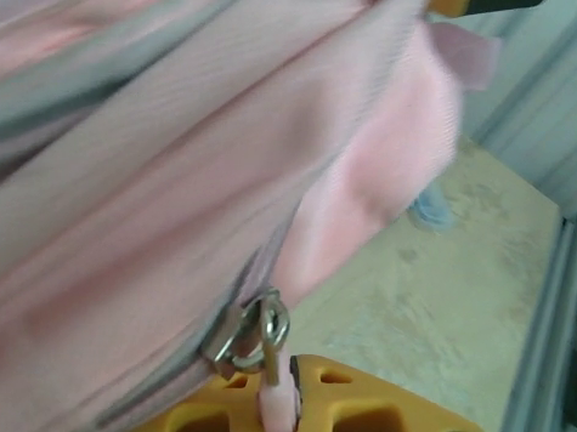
Query: Which one is farther, camera-wise: the point at 519,197 or the point at 377,255?
Result: The point at 519,197
Query: I want to know how far the point at 570,382 is from the camera. Roughly is fine.
Result: 40 cm
Query: Depth to the point at 262,170, please. Roughly is fine.
Result: 7 cm
Query: Find the depth of the point at 476,182. Roughly is fine.
Result: 59 cm
